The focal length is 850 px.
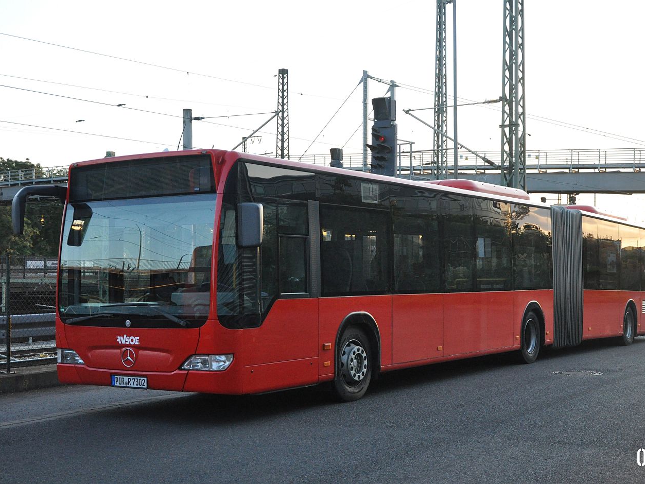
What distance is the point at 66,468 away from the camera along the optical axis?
6.77 m

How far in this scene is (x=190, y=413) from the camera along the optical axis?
9.72 m

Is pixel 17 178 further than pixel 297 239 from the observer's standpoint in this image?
Yes

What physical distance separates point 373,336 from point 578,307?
783 centimetres

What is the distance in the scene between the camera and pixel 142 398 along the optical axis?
10.9m

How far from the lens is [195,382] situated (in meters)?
8.73

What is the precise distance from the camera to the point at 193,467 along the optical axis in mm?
6810

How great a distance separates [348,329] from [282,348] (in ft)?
4.60

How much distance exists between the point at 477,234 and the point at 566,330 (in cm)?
432

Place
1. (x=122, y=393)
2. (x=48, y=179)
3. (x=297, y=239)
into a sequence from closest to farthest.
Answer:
(x=297, y=239) < (x=122, y=393) < (x=48, y=179)

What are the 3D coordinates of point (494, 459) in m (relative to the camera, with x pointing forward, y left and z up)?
(6.99, -1.42, -1.78)

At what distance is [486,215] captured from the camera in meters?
14.1

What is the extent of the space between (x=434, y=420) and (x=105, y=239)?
4.06 meters

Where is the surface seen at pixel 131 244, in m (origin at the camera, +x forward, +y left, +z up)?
(9.14, 2.04, -0.03)

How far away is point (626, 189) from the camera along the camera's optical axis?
5778cm

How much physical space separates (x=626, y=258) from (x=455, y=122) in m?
12.5

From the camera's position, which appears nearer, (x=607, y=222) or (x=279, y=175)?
(x=279, y=175)

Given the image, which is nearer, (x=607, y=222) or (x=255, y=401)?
(x=255, y=401)

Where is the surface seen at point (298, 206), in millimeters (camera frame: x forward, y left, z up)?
(9804, 272, 405)

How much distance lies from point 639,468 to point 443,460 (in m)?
1.52

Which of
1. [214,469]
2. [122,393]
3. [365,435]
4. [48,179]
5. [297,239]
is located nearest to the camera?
[214,469]

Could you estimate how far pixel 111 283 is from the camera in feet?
30.4

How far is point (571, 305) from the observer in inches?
671
